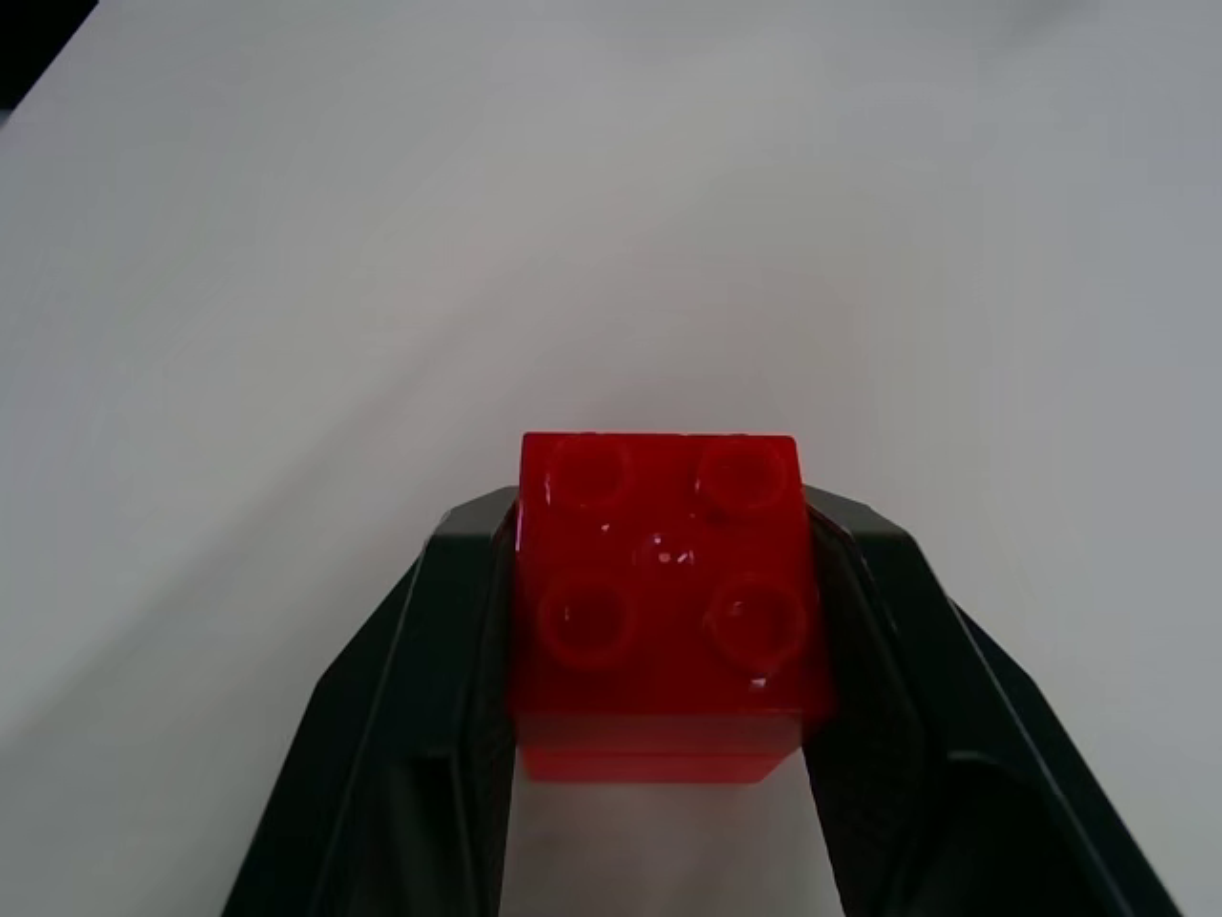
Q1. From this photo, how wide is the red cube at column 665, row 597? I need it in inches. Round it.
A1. Approximately 1in.

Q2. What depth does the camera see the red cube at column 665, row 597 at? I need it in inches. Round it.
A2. Approximately 3in.

